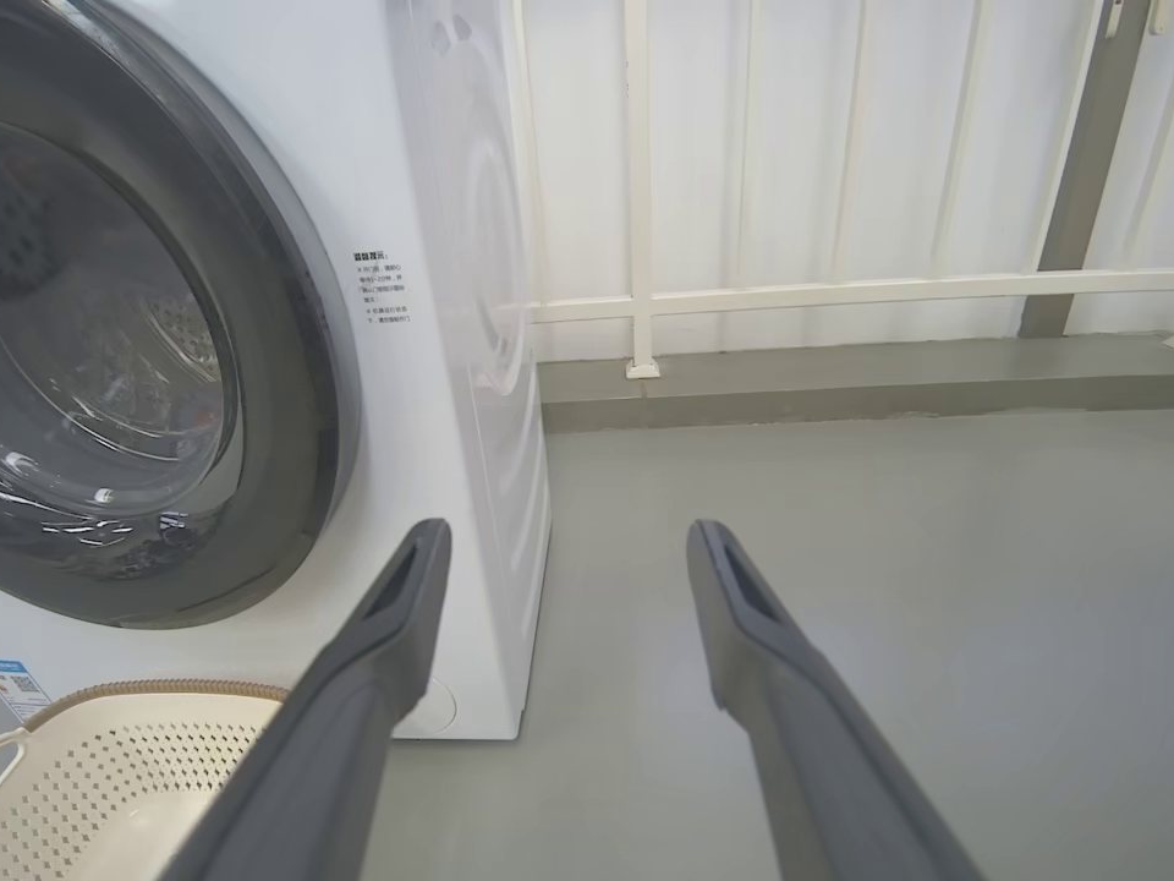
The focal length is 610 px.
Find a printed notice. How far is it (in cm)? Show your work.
Pixel: (384, 291)
Endpoints: (377, 251), (387, 324)
Apparent size = sqrt((387 - 377)^2 + (324 - 251)^2) = 74 px
Physical size ≈ 4.5 cm
Distance = focal length * physical size / apparent size = 610 * 4.5 / 74 = 37.1 cm
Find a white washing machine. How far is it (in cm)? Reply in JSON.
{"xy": [151, 359], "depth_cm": 45.4}
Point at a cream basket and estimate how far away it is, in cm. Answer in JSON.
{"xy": [91, 809], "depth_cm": 54.6}
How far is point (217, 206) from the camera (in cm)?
33.6
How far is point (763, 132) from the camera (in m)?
1.103
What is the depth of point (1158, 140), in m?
1.010
